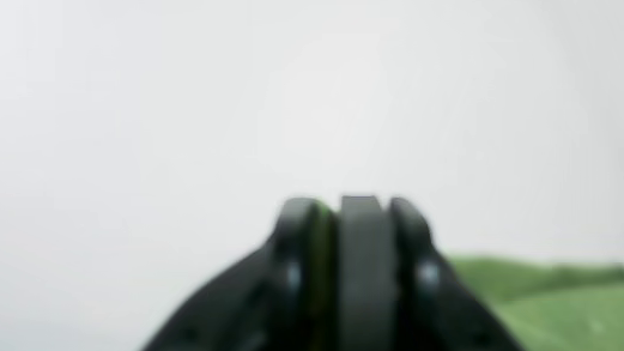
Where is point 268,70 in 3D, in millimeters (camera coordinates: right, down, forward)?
(-11, -26, 177)

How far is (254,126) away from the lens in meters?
0.170

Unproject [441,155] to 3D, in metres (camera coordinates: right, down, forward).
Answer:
(0.041, -0.006, 0.208)

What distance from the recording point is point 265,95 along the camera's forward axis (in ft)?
0.571

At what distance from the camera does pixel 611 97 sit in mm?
273

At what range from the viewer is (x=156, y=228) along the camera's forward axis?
0.150 meters

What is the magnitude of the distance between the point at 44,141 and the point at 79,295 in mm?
33

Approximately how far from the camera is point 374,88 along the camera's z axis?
19.7cm

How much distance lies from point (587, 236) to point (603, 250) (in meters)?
0.011

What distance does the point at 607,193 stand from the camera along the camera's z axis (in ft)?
0.858

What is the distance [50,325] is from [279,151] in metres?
0.071

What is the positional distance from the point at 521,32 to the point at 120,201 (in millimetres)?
163

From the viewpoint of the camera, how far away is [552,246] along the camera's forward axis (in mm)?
234

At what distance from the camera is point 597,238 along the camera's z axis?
25.2cm

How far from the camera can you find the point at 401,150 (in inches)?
7.81

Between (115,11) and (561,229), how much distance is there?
169 millimetres

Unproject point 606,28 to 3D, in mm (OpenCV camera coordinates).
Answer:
(123, -60, 280)
